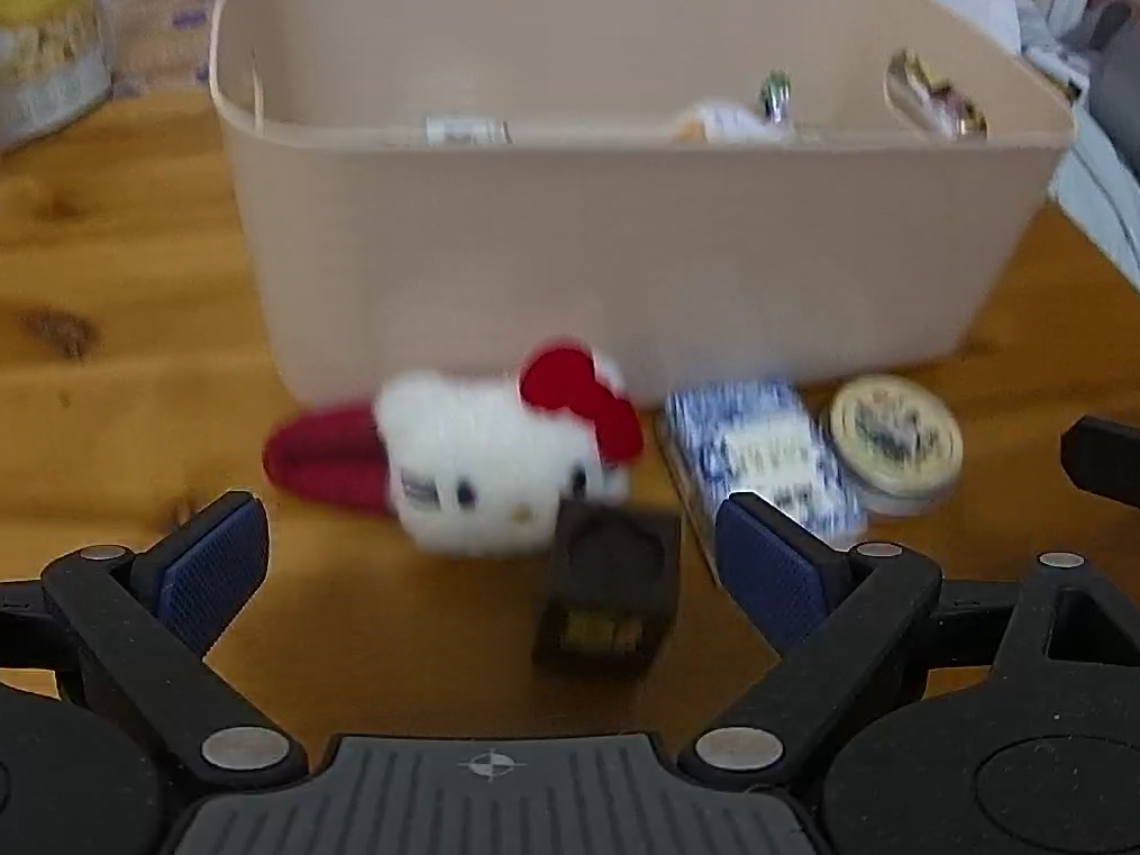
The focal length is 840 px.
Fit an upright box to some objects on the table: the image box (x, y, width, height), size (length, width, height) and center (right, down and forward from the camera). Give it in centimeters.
- small black box: [533, 501, 149, 173]; [3.1, 3.0, 4.5]; [0.8, 4.7, 21.7] cm
- round tin: [826, 375, 137, 141]; [4.9, 4.9, 2.2]; [11.1, 1.2, 27.9] cm

